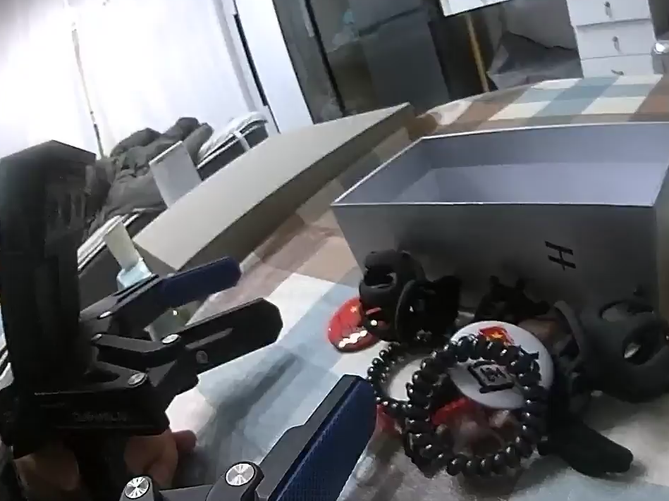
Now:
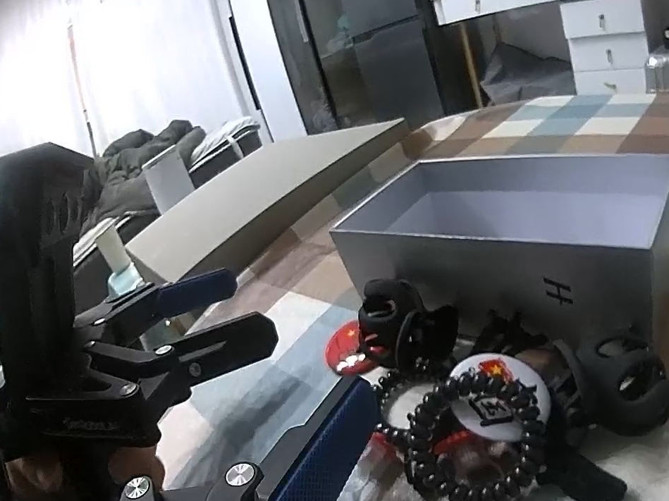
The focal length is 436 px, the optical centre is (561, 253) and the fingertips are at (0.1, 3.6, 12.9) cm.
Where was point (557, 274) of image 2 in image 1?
[559, 237]
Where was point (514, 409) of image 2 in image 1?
[514, 375]
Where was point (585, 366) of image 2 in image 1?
[588, 330]
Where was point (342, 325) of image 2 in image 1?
[345, 302]
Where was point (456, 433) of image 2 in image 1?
[454, 401]
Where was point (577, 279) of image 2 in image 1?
[580, 242]
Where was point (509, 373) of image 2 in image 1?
[510, 339]
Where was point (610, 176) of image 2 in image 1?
[613, 144]
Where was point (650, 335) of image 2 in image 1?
[656, 299]
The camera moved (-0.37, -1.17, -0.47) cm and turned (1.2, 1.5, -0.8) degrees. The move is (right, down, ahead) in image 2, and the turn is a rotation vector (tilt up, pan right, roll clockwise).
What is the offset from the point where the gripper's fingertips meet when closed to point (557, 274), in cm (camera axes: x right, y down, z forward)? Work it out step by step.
In image 1: (559, 237)
Lens distortion: small
With the camera's turn undone = (559, 237) rotated by (-1.2, -1.5, 0.8) degrees = (548, 246)
Shift in y = 246 − 274 = -28 px
Pixels from centre = 246 − 253 = -7 px
Depth = (focal length × move down − pixels from centre × move ahead) / shift = (436 × (-1.17) − (-7) × (-0.47)) / (-28) = (-510.12 − 3.29) / (-28) = -513.41 / (-28) = 18.3 cm
Right of the camera = (x − centre x) × depth / focal length = (557 − 561) × 18.3 / 436 = -0.2 cm
Down from the camera = (y − centre y) × depth / focal length = (274 − 253) × 18.3 / 436 = 0.9 cm
From the fingertips = (right, down, depth) − fingertips = (-0.2, 0.9, 18.3) − (0.1, 3.6, 12.9) = (-0.3, -2.7, 5.4) cm
Between the fingers? no
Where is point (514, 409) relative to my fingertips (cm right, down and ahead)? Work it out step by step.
In image 1: (514, 375)
Lens distortion: too large to triangulate
Depth by eye ≈ 15.6 cm
Right of the camera ≈ -1.8 cm
Down from the camera ≈ 5.9 cm
From the fingertips = (right, down, depth) − fingertips = (-1.8, 5.9, 15.6) − (0.1, 3.6, 12.9) = (-1.9, 2.3, 2.7) cm
Between the fingers? no
